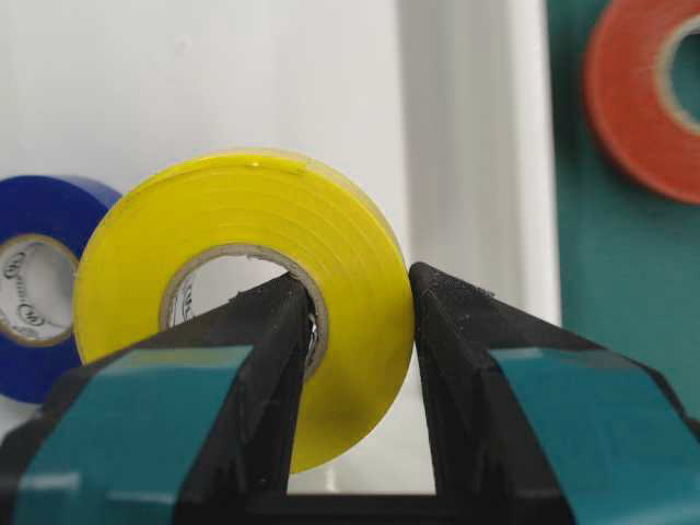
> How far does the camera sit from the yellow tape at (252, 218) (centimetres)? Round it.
14 centimetres.
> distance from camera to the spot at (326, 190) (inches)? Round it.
5 inches.
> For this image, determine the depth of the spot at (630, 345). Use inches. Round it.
9 inches.
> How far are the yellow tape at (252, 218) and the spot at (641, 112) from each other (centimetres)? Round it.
12 centimetres.
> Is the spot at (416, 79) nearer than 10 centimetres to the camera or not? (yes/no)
No.
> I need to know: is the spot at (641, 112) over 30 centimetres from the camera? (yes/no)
No.
